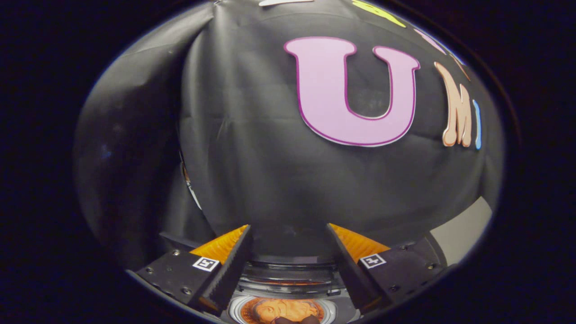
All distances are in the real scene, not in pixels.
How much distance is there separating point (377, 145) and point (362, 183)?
116 millimetres

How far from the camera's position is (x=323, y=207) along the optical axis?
369 mm

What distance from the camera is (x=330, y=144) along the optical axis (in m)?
0.31

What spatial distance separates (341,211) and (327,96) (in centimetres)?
32.5

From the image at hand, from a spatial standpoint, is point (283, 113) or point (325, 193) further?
point (325, 193)

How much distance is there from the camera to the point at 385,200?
1.155ft

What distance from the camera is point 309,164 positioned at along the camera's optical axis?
0.33m

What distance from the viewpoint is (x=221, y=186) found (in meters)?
0.30

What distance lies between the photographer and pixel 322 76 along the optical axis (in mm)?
231

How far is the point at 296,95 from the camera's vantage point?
26.2cm

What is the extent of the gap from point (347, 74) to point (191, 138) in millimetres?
340

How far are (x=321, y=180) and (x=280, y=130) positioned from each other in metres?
0.16

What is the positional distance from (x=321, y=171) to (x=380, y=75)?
0.951 feet

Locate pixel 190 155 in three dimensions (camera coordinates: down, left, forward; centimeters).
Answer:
(-2.9, 20.9, 25.2)

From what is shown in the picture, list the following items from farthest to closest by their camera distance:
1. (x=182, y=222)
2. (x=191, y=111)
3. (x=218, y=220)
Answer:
(x=218, y=220)
(x=182, y=222)
(x=191, y=111)

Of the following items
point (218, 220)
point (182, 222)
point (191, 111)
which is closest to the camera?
point (191, 111)

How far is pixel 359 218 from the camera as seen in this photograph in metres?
0.37

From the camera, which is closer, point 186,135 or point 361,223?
point 186,135

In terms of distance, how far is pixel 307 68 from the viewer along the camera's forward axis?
0.23 meters

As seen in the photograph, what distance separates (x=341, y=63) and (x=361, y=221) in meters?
0.46

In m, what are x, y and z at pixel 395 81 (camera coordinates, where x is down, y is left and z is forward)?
(-0.212, -0.222, 0.199)

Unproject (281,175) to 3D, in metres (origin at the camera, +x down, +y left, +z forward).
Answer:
(0.021, 0.023, 0.341)

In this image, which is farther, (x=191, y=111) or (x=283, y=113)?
(x=283, y=113)
